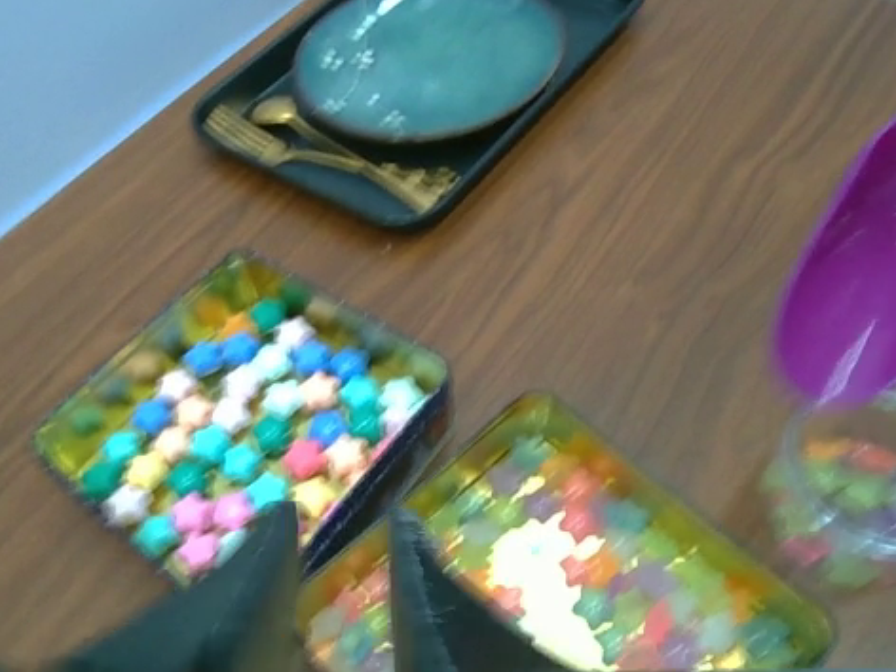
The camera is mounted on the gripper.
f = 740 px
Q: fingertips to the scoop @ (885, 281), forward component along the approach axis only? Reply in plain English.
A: Along the tool axis, the scoop @ (885, 281) sits beyond the tool tip by 14cm.
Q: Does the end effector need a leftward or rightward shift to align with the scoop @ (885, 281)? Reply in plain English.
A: To line up with the scoop @ (885, 281), the gripper must shift right.
